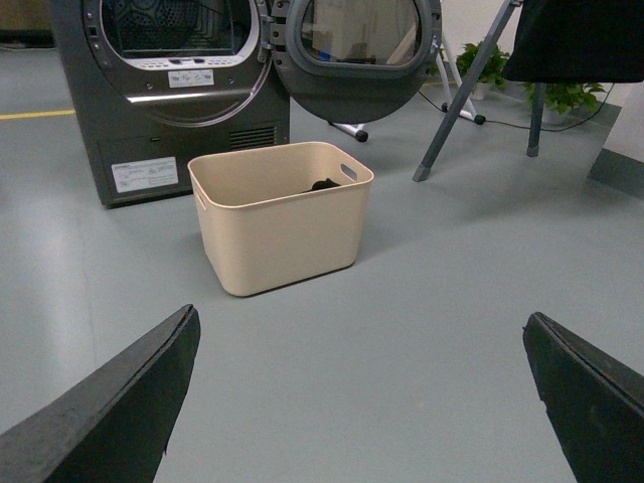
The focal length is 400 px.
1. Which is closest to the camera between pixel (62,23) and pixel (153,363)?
pixel (153,363)
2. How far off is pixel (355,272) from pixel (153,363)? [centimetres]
93.5
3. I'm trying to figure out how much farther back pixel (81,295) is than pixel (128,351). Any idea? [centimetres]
79.0
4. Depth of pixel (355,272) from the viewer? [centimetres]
100.4
